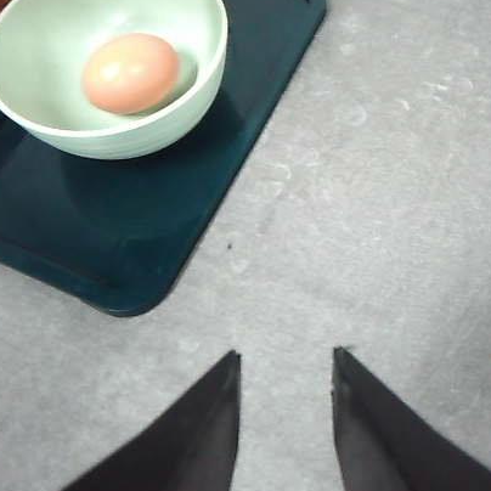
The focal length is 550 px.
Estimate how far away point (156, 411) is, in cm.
27.3
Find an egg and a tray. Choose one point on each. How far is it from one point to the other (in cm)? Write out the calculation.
Egg: at (130, 73), depth ≈ 32.3 cm
Tray: at (108, 231), depth ≈ 31.3 cm
Offset across the image ≈ 9.3 cm
Depth offset = 32.3 − 31.3 = 1.0 cm
Straight-line distance = √(offset across the image² + depth offset²) = √(9.3² + 1.0²) = 9.4 cm
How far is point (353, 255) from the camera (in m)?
0.305
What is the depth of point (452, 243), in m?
0.306
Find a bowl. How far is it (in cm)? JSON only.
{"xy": [40, 39], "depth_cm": 32.9}
